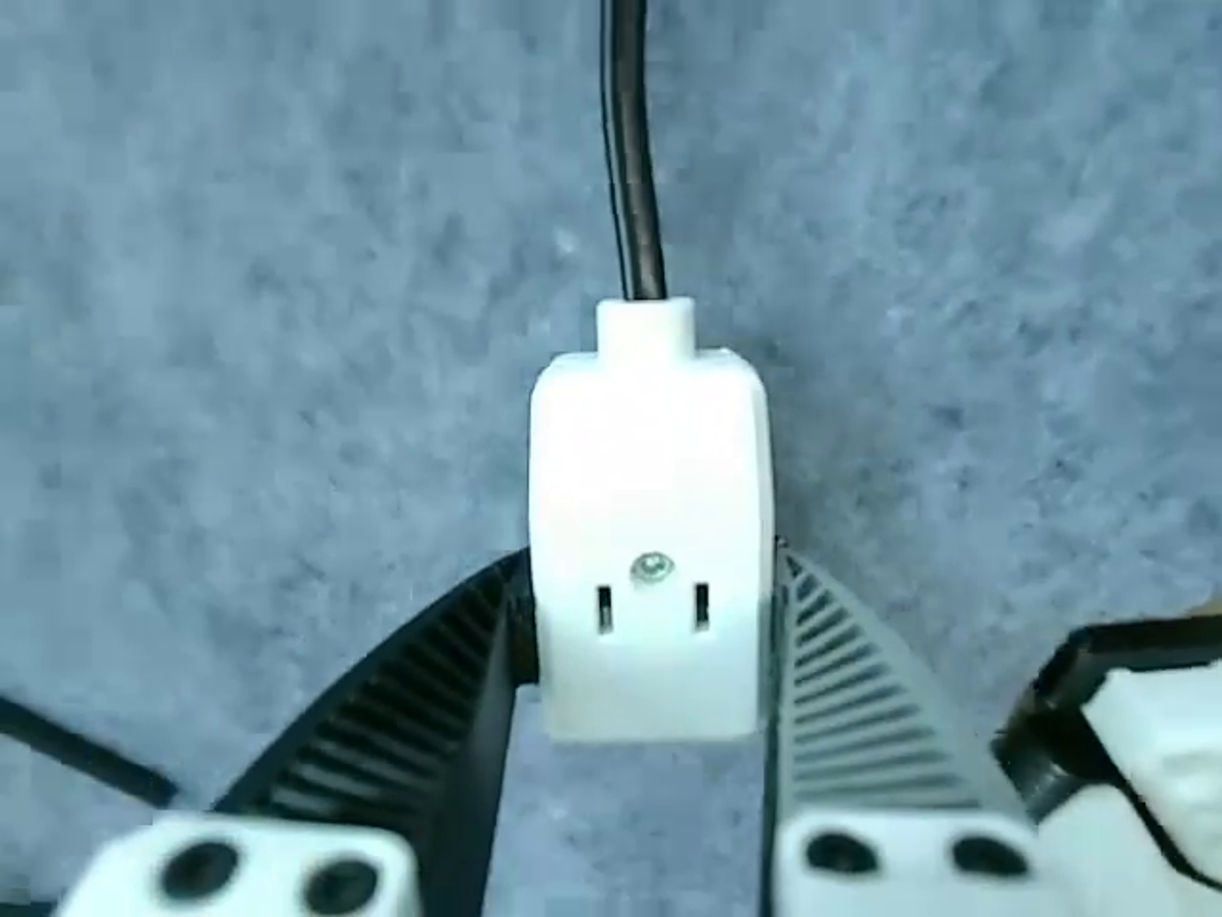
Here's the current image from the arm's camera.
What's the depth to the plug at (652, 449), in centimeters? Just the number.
10.6

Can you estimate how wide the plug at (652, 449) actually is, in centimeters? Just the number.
3.1

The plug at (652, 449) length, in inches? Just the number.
2.3

